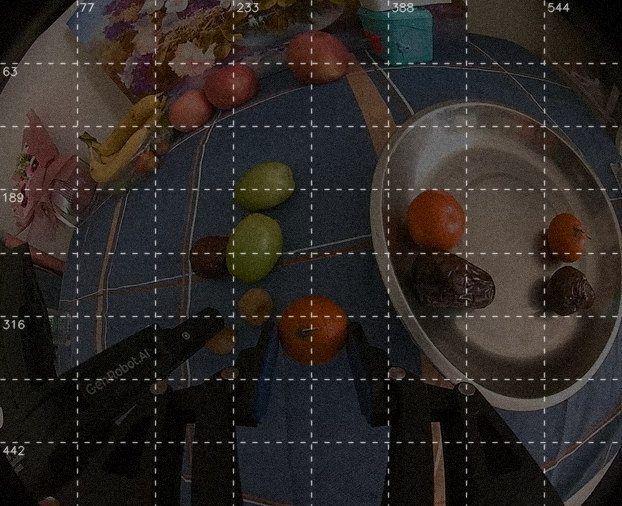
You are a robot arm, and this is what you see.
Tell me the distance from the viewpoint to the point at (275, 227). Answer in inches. around 6 inches
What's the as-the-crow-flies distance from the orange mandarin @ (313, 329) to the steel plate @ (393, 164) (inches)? around 5 inches
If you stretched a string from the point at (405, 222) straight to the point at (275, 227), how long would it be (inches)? around 3 inches
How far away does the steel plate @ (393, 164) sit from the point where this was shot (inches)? around 6 inches
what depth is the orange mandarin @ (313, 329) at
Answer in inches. around 4 inches
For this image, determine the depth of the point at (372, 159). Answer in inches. around 7 inches
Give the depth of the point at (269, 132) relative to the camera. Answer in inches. around 9 inches
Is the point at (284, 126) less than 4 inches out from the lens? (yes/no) no
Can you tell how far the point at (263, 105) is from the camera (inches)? around 10 inches
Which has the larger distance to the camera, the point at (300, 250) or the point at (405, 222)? the point at (300, 250)
